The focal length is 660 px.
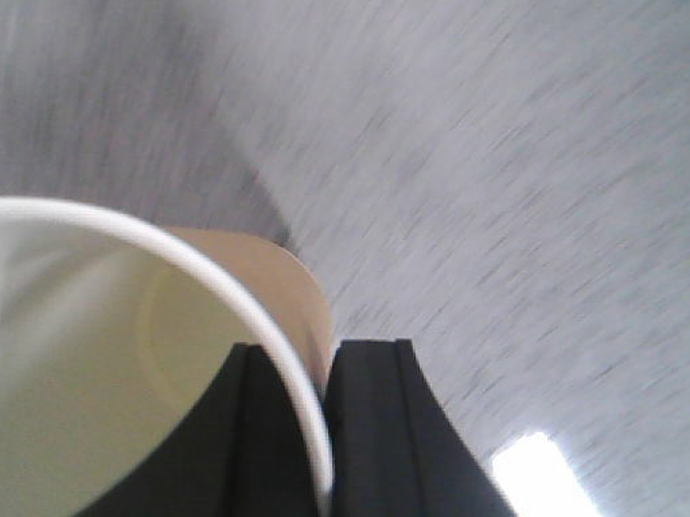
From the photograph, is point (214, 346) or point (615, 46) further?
point (615, 46)

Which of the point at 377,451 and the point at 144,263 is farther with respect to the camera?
the point at 144,263

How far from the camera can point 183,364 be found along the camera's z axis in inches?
7.77

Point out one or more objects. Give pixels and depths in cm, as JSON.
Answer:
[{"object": "cup", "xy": [55, 372], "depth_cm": 15.4}, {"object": "blurred grey speckled counter", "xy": [552, 168], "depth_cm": 25.2}]

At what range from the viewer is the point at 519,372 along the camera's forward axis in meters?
0.254

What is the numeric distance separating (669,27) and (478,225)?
10.1 cm

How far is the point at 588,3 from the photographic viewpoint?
0.250 meters

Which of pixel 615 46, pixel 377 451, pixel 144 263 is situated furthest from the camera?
pixel 615 46

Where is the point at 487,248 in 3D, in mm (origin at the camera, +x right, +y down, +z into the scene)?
(53, -4, 254)

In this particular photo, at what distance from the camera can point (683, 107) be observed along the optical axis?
0.819 ft

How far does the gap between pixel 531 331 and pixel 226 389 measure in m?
0.183

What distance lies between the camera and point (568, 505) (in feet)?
0.837

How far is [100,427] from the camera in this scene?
0.535 feet

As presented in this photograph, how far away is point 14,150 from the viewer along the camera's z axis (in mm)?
262

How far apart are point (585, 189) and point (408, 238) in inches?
2.67

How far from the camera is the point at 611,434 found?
0.254 m

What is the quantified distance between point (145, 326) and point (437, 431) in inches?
5.07

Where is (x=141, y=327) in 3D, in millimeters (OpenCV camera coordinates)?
(-59, 20, 192)
